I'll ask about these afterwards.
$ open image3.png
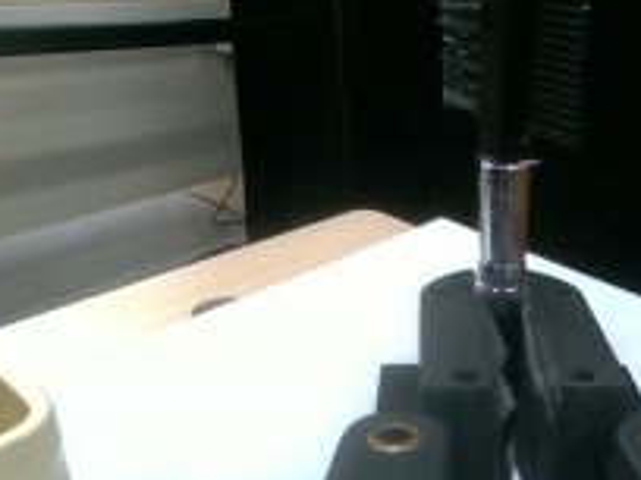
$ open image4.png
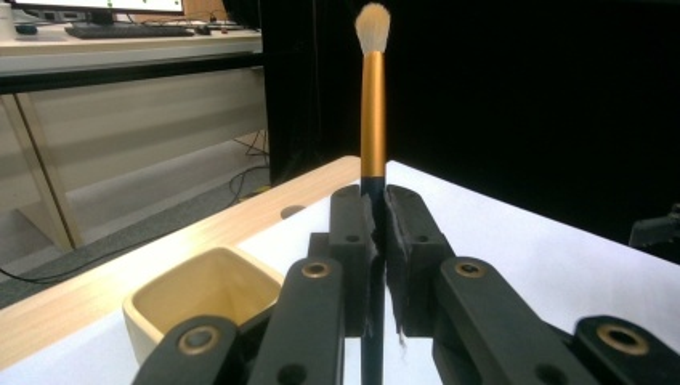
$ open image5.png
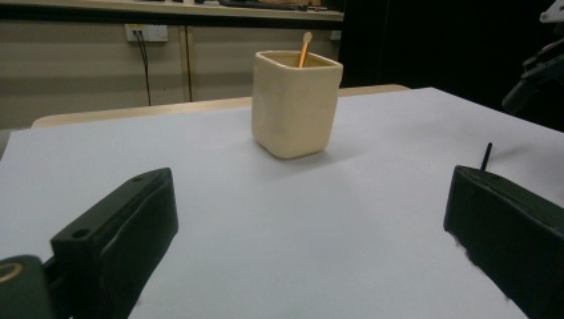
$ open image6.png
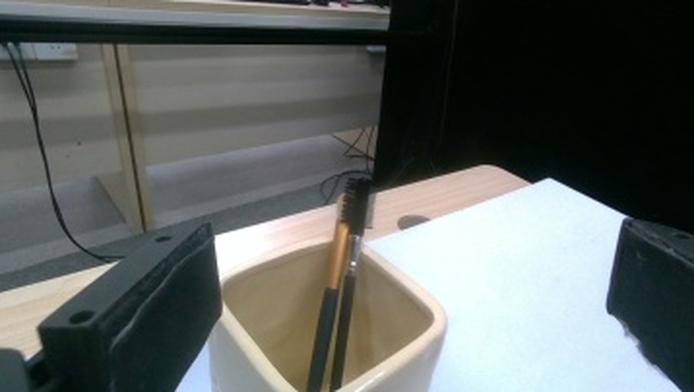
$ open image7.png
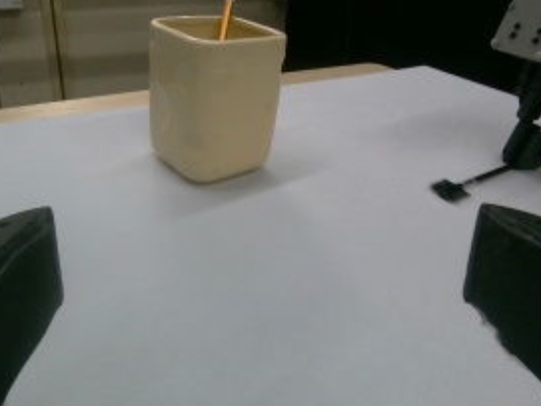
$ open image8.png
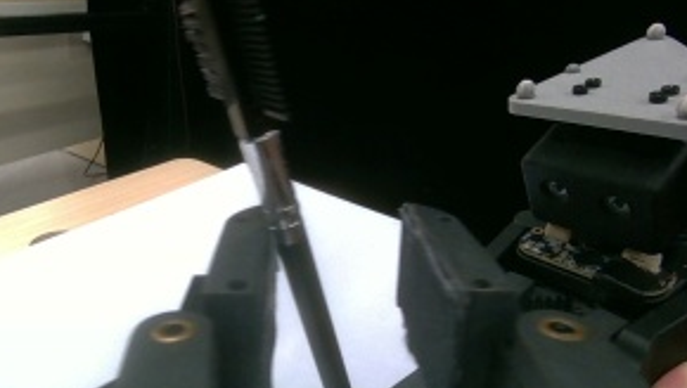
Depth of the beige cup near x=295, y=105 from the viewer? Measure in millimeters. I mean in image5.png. 304mm
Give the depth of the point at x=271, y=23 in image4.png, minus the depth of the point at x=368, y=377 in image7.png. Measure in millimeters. 1028mm
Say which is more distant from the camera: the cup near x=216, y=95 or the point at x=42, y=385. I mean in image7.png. The cup near x=216, y=95
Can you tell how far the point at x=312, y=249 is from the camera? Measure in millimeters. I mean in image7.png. 286mm
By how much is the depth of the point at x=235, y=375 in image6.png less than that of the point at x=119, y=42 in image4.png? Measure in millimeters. 1014mm
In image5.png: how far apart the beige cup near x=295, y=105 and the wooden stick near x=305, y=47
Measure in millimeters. 102mm
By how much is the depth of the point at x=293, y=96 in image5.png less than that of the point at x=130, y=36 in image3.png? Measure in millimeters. 885mm
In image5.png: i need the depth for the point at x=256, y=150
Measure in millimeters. 359mm
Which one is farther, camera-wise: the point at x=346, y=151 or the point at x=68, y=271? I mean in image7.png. The point at x=346, y=151
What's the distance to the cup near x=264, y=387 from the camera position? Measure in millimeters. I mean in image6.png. 143mm
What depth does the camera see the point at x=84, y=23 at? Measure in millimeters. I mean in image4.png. 1381mm
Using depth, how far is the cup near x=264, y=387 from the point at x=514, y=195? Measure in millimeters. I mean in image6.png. 469mm
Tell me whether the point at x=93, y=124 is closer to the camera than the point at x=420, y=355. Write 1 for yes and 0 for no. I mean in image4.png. 0
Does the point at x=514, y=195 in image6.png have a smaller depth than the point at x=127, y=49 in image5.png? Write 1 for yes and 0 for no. 1
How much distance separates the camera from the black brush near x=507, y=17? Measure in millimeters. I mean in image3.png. 81mm
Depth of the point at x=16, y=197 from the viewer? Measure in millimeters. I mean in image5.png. 251mm
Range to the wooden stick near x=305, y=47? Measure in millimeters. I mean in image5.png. 360mm
